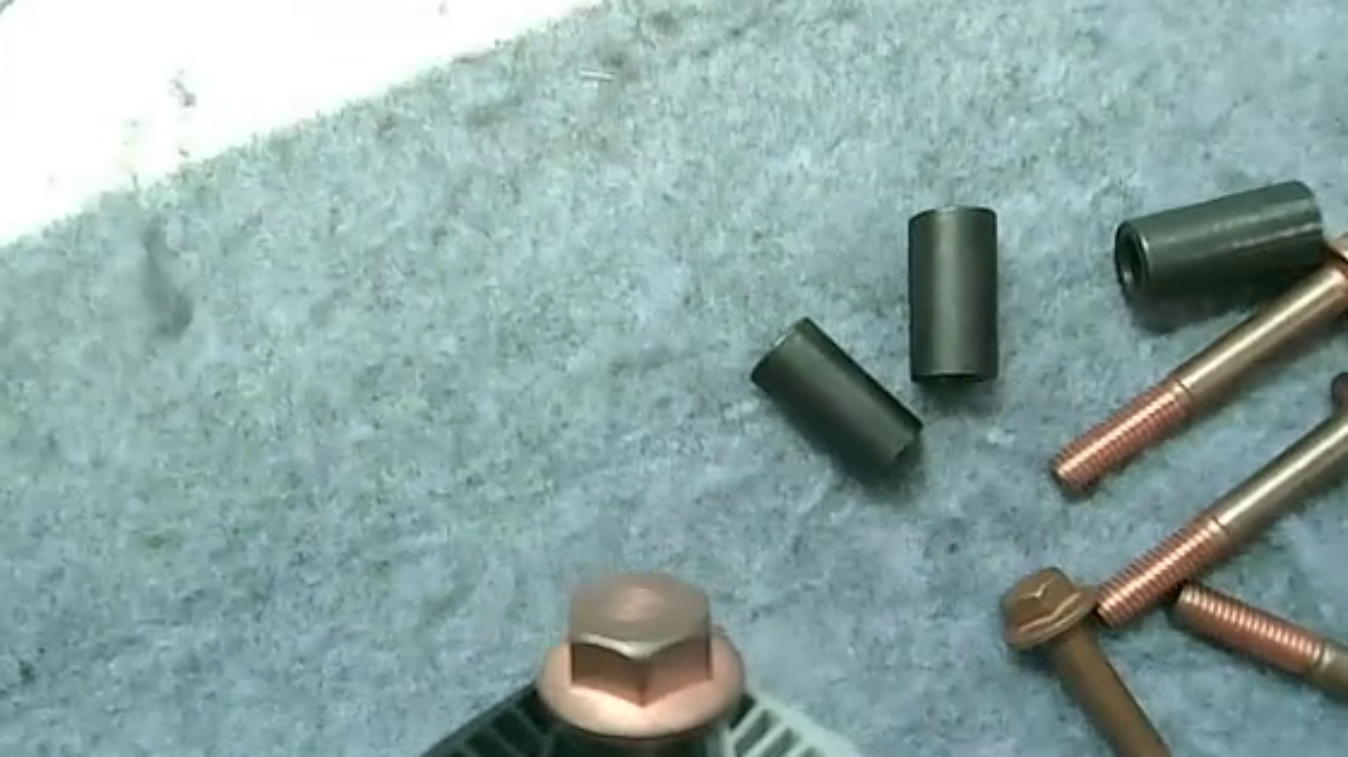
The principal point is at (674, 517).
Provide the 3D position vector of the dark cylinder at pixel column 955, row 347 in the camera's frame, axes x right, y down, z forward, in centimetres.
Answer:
[5.6, -3.3, 21.6]
